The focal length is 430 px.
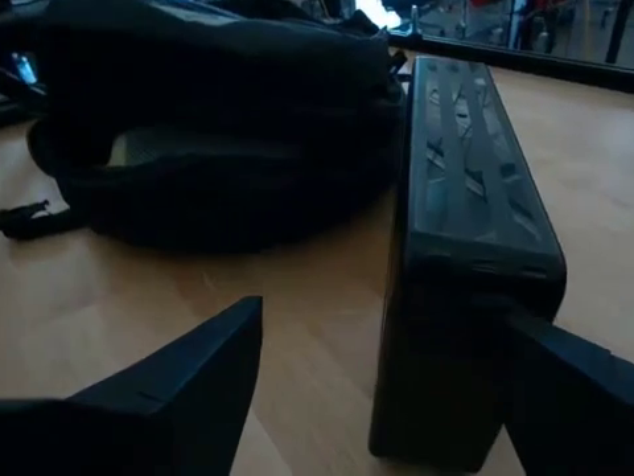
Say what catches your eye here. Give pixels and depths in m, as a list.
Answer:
- long black case (462, 238): 0.098 m

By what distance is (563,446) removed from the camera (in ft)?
0.226

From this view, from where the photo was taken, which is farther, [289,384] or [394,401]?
[289,384]

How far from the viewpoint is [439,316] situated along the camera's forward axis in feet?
0.327

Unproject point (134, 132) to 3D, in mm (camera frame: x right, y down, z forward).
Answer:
(-129, -74, 306)

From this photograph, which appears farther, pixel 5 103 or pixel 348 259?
pixel 5 103

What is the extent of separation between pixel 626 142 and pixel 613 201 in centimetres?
10.7

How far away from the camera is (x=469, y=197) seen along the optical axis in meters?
0.114

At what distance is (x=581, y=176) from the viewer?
0.305 meters

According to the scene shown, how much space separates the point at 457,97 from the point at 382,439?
0.448 ft

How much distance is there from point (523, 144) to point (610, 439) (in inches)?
13.57

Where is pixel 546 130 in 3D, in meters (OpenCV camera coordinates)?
(0.206, -0.097, 0.378)

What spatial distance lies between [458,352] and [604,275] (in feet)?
0.533

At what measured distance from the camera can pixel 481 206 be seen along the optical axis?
10.9 cm

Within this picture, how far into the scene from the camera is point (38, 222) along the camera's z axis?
0.320m

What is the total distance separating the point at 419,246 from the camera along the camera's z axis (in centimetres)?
9.7

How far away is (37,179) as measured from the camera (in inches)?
16.20

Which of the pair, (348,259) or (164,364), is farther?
(348,259)
